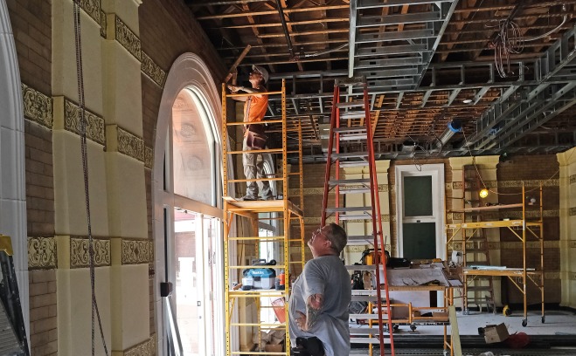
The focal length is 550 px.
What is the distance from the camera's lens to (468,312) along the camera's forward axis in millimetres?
13938

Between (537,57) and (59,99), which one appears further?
(537,57)

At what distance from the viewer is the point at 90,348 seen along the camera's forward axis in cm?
334

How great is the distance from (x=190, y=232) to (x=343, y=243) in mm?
3544

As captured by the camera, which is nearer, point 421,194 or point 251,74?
point 251,74

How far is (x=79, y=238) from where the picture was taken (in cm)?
328

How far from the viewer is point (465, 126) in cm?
1330

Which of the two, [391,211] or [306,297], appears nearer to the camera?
[306,297]

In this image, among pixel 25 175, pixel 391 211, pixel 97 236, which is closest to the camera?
pixel 25 175

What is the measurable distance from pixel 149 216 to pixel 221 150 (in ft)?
9.64

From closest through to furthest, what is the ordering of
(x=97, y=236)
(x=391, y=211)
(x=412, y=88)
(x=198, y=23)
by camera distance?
(x=97, y=236) < (x=198, y=23) < (x=412, y=88) < (x=391, y=211)

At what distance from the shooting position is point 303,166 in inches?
637

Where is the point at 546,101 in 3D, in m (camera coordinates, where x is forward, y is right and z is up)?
(9.13, 4.33, 1.28)

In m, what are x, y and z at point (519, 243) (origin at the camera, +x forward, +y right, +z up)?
(15.34, 6.51, -1.83)

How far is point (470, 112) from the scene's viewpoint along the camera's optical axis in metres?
11.8

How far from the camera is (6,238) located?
214 cm

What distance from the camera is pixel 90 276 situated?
3.38m

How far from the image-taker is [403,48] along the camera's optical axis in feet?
22.0

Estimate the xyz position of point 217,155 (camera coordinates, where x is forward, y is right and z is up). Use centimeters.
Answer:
(771, -100, 31)

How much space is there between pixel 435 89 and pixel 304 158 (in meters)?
7.26

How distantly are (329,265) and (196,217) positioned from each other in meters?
3.50

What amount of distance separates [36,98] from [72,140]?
0.36 metres

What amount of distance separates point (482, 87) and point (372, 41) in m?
3.20
